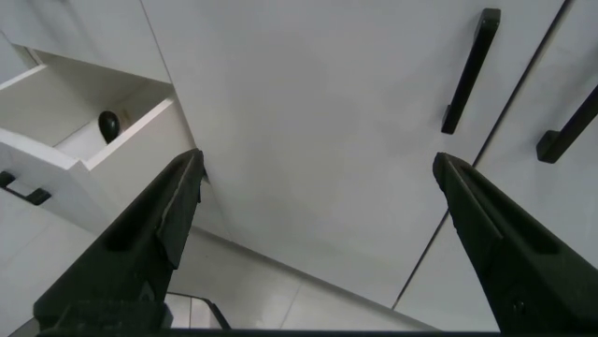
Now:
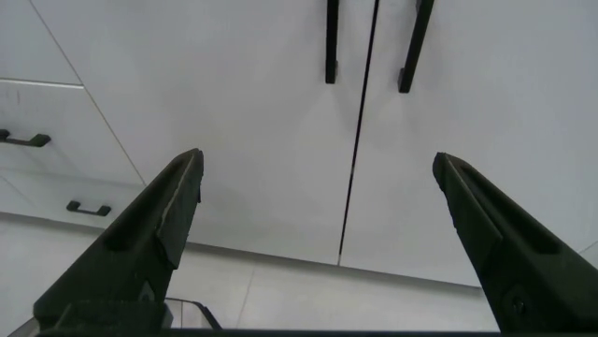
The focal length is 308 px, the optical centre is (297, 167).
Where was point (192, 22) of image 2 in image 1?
[304, 43]
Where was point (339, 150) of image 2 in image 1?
[432, 199]
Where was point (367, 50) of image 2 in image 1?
[506, 103]
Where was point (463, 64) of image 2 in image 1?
out of view
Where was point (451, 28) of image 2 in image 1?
out of view
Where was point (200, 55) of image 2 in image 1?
[303, 77]
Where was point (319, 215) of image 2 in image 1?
[385, 256]
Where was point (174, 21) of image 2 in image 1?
[285, 39]
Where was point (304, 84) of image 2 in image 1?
[412, 126]
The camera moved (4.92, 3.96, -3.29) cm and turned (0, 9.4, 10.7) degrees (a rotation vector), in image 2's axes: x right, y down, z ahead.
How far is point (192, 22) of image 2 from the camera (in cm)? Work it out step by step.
Same point in image 1: (304, 43)
Lens distortion: small
With the camera's turn undone = (304, 43) rotated by (0, -9.4, -10.7) degrees = (230, 47)
Parallax in x = 230 - 192 = 38 px
Pixels from centre = 230 - 297 = -67 px
Depth = (focal length * move right - pixels from centre * move ahead) / parallax = (308 * 4.92 - (-67) * (-3.29)) / 38 = (1515.36 - 220.43) / 38 = 1294.93 / 38 = 34.1 cm
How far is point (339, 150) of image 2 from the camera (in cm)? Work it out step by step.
Same point in image 1: (432, 199)
Lens distortion: small
With the camera's turn undone = (432, 199) rotated by (0, -9.4, -10.7) degrees = (379, 178)
Parallax in x = 379 - 339 = 40 px
Pixels from centre = 379 - 297 = 82 px
Depth = (focal length * move right - pixels from centre * move ahead) / parallax = (308 * 4.92 - 82 * (-3.29)) / 40 = (1515.36 - (-269.78)) / 40 = 1785.14 / 40 = 44.6 cm
